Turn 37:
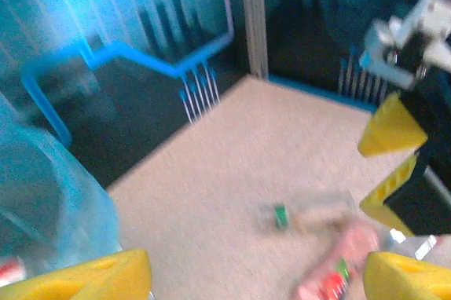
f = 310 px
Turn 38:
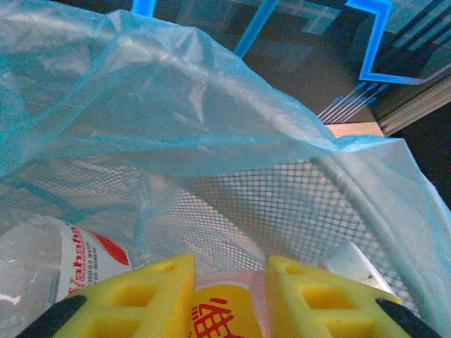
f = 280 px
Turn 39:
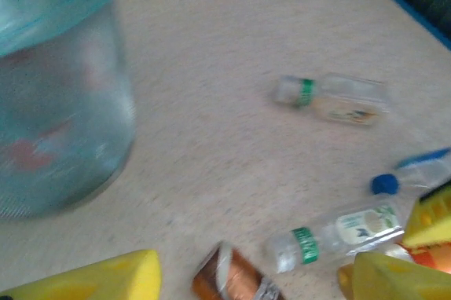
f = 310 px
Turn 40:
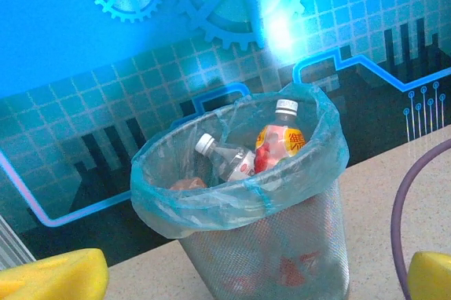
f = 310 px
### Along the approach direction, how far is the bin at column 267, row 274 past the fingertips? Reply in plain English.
Approximately 179 mm.

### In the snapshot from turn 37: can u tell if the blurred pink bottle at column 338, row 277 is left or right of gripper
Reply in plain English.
It's right for the blurred pink bottle at column 338, row 277.

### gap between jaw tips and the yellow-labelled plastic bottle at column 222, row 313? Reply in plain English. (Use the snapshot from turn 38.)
It's 14 mm.

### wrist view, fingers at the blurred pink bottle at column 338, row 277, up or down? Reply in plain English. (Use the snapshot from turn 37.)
Shift down.

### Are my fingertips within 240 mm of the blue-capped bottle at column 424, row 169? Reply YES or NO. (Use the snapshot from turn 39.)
NO

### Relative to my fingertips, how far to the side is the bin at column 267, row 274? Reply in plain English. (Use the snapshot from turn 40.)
14 mm to the right, approximately.

